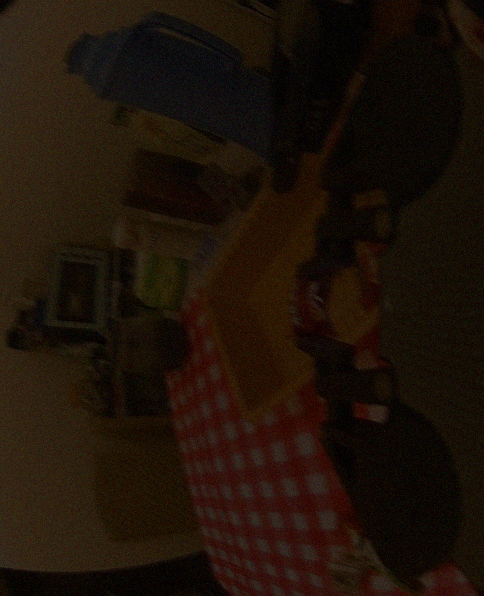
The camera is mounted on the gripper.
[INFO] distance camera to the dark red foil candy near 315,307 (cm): 14.3
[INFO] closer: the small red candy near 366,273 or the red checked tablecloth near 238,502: small red candy
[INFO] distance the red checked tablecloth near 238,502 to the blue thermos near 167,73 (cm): 65.2
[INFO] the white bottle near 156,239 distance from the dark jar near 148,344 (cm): 20.8
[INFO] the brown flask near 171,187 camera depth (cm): 43.3
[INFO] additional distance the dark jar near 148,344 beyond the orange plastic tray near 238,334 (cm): 16.2
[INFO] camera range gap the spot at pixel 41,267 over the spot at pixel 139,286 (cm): 51.1
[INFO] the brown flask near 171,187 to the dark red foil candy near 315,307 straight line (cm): 38.3
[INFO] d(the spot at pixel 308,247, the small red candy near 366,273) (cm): 12.5
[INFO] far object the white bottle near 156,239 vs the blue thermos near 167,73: white bottle
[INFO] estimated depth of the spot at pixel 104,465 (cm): 91.4
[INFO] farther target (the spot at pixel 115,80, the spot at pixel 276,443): spot at pixel 276,443
